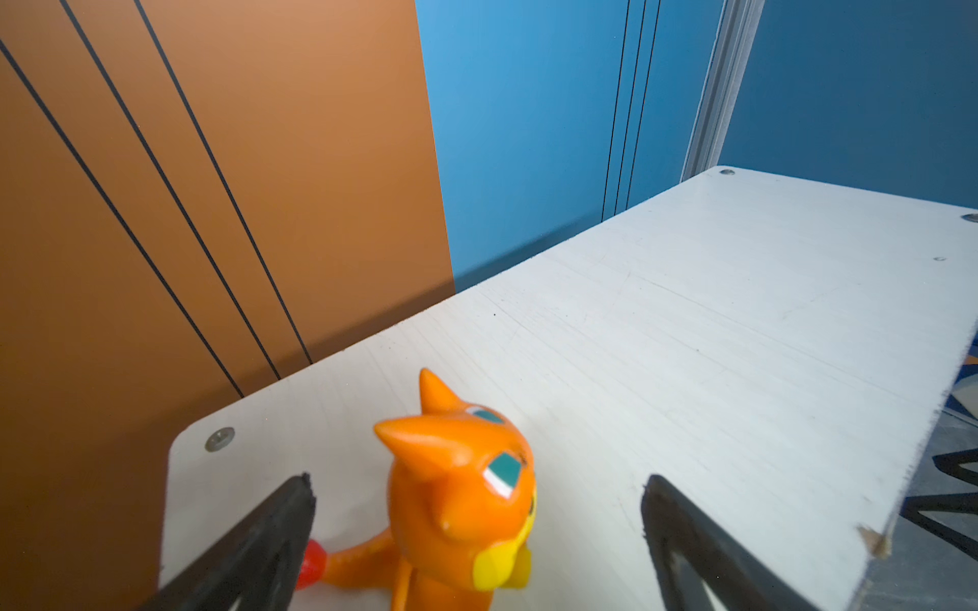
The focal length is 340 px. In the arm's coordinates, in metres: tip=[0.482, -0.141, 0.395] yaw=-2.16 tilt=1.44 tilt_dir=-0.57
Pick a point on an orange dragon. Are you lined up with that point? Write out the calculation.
Orange dragon: at (460, 492)
Going straight down, the gripper lands at: (473, 497)
Gap right in the image: about -0.001 m
Gap up in the image: about -0.011 m
Image right, in the arm's axes = (cos(yaw), sin(yaw)) = (cos(-2.16), sin(-2.16)) = (-0.556, -0.831)
Image up, in the arm's axes = (-sin(yaw), cos(yaw)) = (0.831, -0.556)
Move = gap right * image right + gap up * image up = -0.001 * (-0.556, -0.831) + (-0.011) * (0.831, -0.556) = (-0.009, 0.007) m
New position = tip + move = (0.482, -0.141) + (-0.009, 0.007) = (0.473, -0.134) m
Distance to move = sqrt((-0.009)^2 + 0.007^2) = 0.011 m
Lined up (within 0.02 m)? 0.011 < 0.02, so yes
